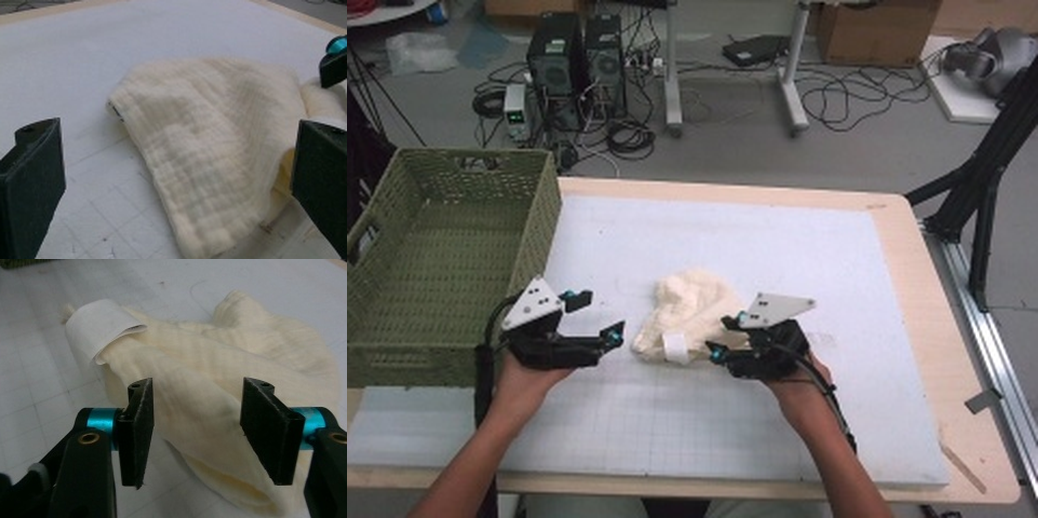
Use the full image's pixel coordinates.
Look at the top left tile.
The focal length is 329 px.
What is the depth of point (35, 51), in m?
0.33
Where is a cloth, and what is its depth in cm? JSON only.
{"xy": [204, 139], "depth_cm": 21.5}
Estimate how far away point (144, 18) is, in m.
0.43
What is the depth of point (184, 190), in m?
0.20
